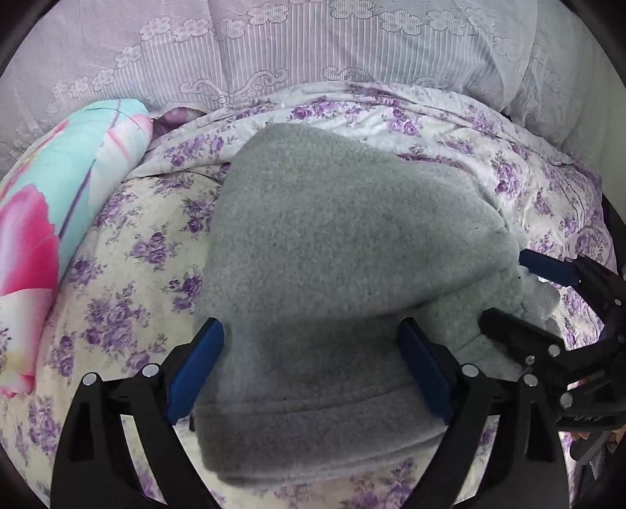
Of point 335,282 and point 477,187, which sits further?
point 477,187

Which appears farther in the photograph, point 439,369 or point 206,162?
point 206,162

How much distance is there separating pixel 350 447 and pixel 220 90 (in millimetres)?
401

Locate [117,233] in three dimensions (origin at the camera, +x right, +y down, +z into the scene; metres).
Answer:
(-0.223, -0.027, 0.211)

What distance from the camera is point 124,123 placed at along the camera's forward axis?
228 mm

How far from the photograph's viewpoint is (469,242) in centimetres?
10.6

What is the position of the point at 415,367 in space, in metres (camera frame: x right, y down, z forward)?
(0.042, 0.044, 0.082)

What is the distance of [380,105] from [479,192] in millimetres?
168

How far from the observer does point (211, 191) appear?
0.802 feet

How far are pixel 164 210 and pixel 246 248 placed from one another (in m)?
0.19

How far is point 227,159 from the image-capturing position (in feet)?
0.80

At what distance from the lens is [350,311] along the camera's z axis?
3.89 inches

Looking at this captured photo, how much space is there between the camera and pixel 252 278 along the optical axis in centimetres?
10.7

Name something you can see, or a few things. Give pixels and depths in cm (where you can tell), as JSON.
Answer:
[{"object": "grey fleece pants", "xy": [344, 274], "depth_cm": 10.3}, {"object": "lilac lace-covered cushion", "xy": [313, 51]}, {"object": "floral quilt", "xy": [133, 251], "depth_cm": 20.3}]

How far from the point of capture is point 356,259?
104 millimetres

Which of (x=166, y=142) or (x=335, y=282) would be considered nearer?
(x=335, y=282)

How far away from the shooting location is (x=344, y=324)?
9.9 centimetres

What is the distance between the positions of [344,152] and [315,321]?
96mm
